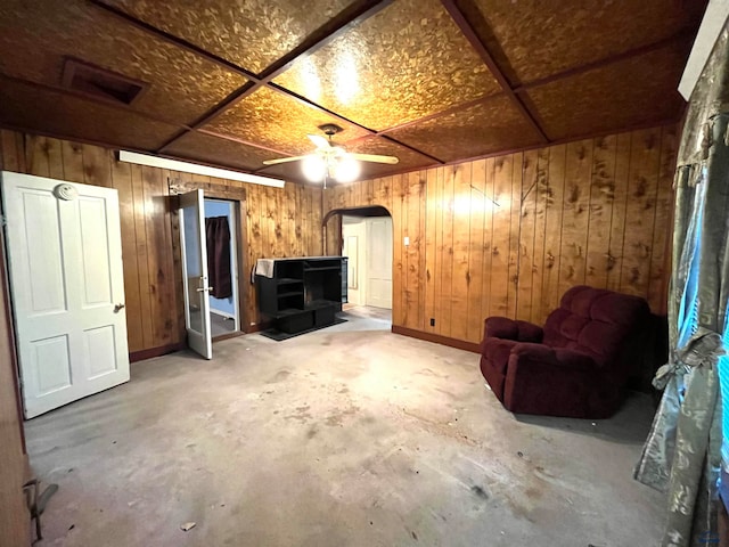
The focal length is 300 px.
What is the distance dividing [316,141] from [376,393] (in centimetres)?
227

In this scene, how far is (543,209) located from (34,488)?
442 centimetres

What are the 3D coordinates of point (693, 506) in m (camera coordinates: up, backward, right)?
(-0.92, -1.18, 1.29)

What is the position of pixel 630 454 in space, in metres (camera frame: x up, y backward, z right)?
(-1.18, -1.95, 1.74)

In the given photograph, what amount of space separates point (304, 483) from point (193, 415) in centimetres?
124

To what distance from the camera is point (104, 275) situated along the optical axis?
9.36 ft

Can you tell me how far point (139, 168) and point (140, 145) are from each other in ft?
1.09

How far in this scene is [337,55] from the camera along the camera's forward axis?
1690 millimetres

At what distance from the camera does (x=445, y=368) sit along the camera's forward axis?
3332 mm

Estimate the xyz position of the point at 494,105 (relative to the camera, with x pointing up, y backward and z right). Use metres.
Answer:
(1.29, -2.30, 1.00)

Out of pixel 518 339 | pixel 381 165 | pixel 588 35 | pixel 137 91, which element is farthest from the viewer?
pixel 381 165

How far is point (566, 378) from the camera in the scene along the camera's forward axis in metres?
2.30

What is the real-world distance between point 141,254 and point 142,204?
591 mm

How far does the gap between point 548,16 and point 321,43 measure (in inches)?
43.5

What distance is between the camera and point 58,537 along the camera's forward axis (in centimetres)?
141

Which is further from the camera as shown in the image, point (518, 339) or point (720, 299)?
point (518, 339)

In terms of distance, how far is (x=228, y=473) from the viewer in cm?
181

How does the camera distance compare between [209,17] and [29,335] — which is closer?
[209,17]

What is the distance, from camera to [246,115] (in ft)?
8.14

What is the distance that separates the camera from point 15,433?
136 centimetres

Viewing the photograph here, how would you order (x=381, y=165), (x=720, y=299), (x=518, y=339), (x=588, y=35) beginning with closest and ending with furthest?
(x=720, y=299) → (x=588, y=35) → (x=518, y=339) → (x=381, y=165)

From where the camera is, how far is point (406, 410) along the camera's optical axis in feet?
8.16

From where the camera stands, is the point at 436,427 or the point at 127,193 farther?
the point at 127,193
